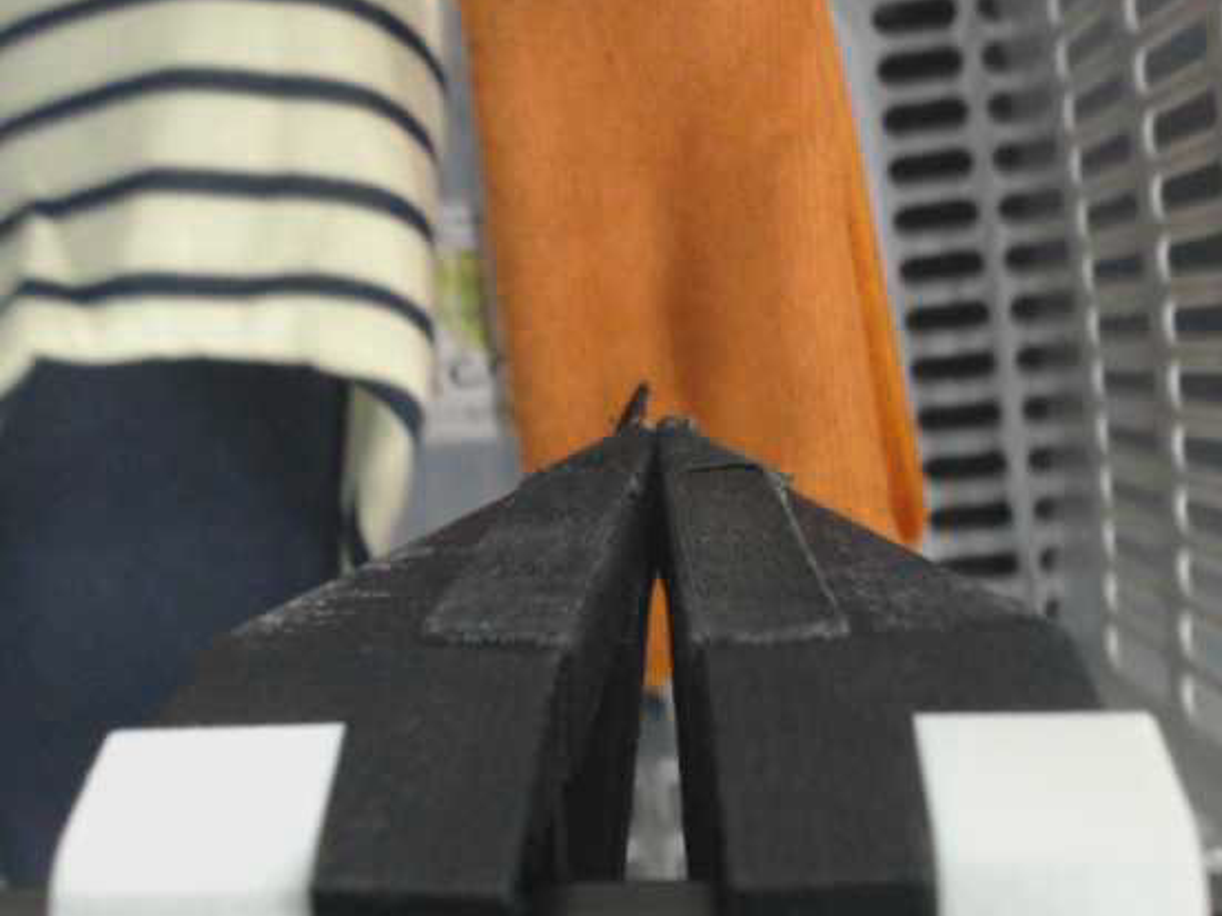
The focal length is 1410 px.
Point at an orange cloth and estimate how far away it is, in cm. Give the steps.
Position in the image: (675, 202)
Edge pixels: (498, 290), (874, 223)
Size in pixels = √((874 - 498)² + (290 - 223)²) = 382 px
Real size ≈ 7.9 cm
Depth = focal length × real size / size in pixels = 1410 × 7.9 / 382 = 29.2 cm
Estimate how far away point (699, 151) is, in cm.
27.7
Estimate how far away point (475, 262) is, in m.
0.304
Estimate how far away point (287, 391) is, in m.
0.268
